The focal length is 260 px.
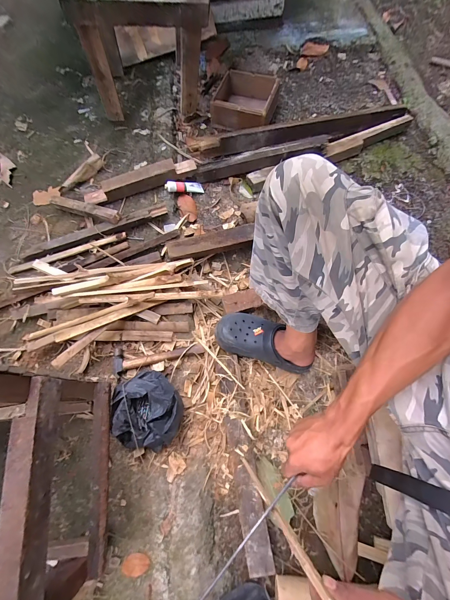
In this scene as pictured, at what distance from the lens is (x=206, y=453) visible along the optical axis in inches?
25.20

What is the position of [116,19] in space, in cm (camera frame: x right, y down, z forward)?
(-30.7, -79.3, 73.3)

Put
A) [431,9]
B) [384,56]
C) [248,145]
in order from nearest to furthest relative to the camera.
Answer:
[248,145], [384,56], [431,9]

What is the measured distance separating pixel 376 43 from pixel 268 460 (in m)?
1.889

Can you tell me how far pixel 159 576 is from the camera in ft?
1.812

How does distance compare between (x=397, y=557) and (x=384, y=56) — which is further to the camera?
(x=384, y=56)

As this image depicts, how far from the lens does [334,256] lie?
1.198 ft

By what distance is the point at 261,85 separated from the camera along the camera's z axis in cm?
104.4

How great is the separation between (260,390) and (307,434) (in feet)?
1.018

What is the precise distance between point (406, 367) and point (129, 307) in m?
0.612

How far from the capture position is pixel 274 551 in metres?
0.589

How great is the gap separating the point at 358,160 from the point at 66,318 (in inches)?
45.33

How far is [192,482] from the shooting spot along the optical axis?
0.612 meters

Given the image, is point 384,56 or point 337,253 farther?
point 384,56

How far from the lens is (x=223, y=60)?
1118 mm

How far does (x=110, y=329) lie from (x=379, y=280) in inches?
25.99

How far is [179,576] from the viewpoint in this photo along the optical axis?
0.551 metres

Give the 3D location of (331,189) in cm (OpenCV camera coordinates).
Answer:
(14.5, -15.0, 35.1)

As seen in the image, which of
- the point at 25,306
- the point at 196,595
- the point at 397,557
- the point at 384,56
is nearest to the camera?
the point at 397,557

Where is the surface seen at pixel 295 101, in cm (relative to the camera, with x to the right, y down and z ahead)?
(30.1, -84.4, 110.5)

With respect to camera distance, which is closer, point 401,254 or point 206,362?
point 401,254

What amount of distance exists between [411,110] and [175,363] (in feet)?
4.429

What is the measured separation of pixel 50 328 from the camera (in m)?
0.728
